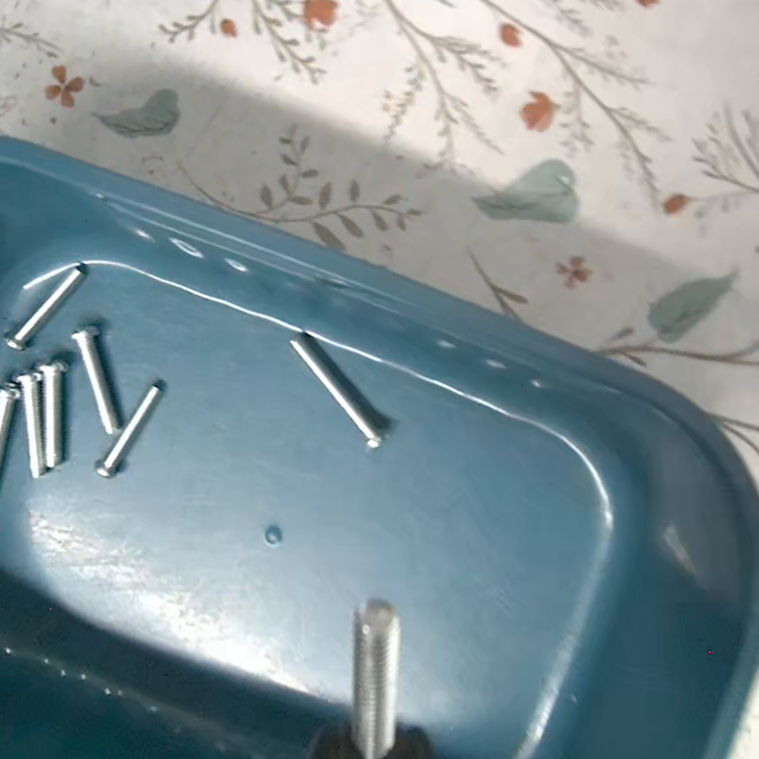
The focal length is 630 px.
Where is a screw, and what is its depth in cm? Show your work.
Pixel: (72, 280)
Edge pixels: (10, 347), (84, 268)
Size in pixels = sqrt((84 - 10)^2 + (347 - 268)^2) = 108 px
Physical size: about 3.4 cm
Depth = focal length * physical size / size in pixels = 630 * 3.4 / 108 = 19.8 cm
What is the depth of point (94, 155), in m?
0.210
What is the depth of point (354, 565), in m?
0.214
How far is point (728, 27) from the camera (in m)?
0.203
